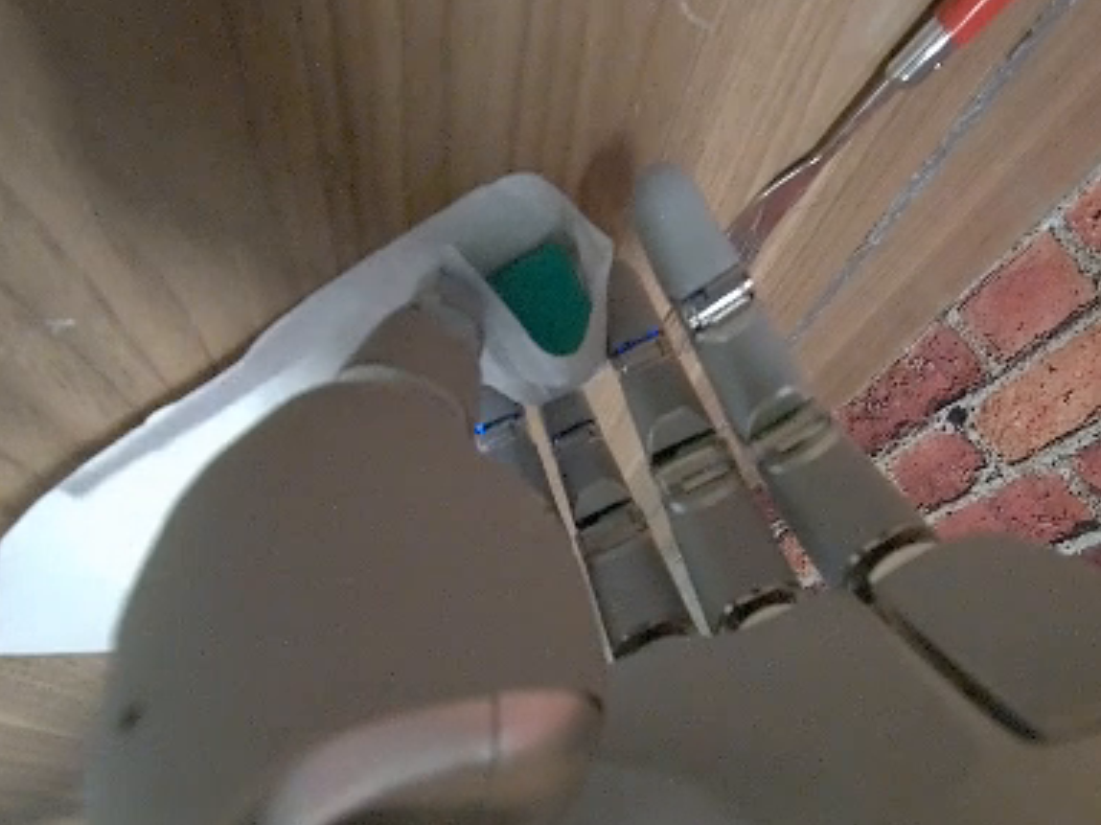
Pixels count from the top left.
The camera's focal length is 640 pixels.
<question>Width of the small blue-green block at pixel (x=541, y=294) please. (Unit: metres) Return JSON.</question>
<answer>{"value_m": 0.015}</answer>
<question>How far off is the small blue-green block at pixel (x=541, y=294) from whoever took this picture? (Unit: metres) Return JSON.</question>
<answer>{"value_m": 0.131}</answer>
